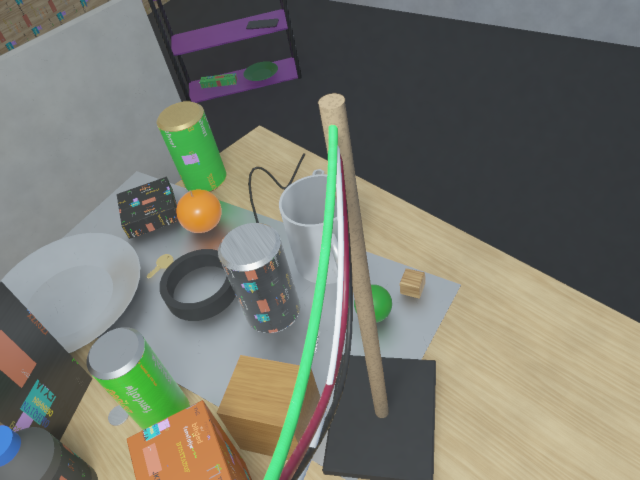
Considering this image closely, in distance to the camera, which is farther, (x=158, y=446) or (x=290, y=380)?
(x=290, y=380)

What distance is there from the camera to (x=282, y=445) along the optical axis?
0.200 m

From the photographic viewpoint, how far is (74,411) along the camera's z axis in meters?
0.607

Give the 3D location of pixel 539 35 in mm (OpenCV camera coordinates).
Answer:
(1050, -978, 2643)

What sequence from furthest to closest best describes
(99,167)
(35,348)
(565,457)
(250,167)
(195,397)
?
(99,167)
(250,167)
(195,397)
(35,348)
(565,457)

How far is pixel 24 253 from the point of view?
104.0cm

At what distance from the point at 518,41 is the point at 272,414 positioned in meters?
2.613

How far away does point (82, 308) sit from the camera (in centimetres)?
70.1

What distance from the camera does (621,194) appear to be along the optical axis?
6.214 feet

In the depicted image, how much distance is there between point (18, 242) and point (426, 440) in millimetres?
851

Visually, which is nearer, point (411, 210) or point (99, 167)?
point (411, 210)

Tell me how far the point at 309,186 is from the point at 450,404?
0.291 m

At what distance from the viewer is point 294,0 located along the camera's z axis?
331.6 centimetres

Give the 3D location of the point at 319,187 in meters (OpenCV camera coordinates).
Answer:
(-0.001, -0.063, 0.665)

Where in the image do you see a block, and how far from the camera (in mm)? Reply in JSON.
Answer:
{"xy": [412, 283], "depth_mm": 624}

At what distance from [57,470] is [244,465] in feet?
0.537

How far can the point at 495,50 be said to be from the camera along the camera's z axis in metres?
2.614

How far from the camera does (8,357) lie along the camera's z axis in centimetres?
51.3
